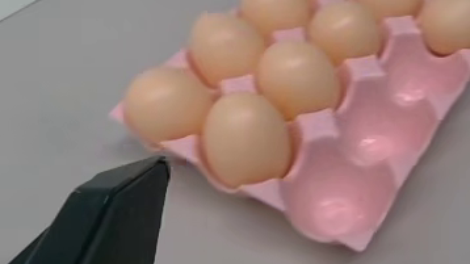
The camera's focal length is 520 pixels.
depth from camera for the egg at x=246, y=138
Around 211 millimetres.

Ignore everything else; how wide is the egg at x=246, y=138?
Around 37 millimetres, I'd say.

